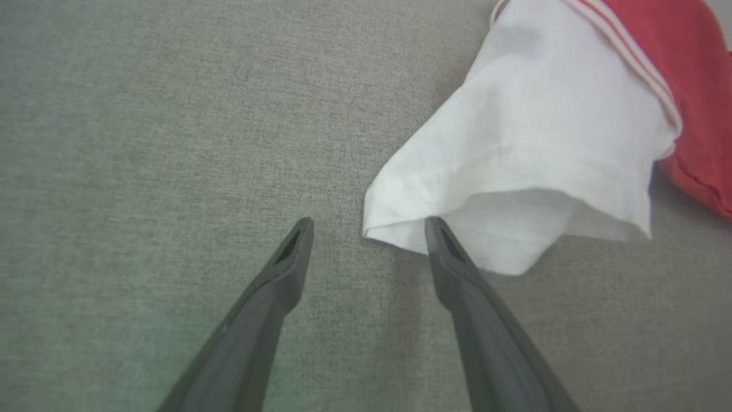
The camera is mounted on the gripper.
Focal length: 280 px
Q: Length of the straight line joining point x=91, y=340 and point x=414, y=302? Measure in millimeters.
A: 108
Q: Point x=152, y=14 nearer to the lens than point x=261, y=261?
A: no
Q: How far is point x=198, y=301 from me, looking through this camera? Measure in millimeters.
A: 90
Q: What's the depth of point x=91, y=340 in this frame? Measure in millimeters.
A: 80
